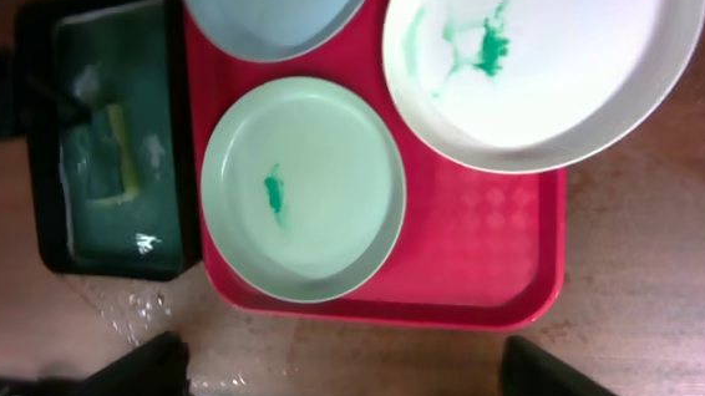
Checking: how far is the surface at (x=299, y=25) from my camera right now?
34.6 centimeters
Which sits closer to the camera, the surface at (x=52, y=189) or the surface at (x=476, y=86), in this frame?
The surface at (x=476, y=86)
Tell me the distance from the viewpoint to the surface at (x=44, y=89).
36.4 centimeters
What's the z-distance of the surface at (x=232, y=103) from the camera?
36.9 centimeters
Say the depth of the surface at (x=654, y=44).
26.8 centimeters
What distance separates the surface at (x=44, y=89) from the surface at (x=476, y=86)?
38.3 centimeters
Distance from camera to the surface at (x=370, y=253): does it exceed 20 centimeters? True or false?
True
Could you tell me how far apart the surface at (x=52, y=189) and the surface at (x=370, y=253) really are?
35.6 centimeters
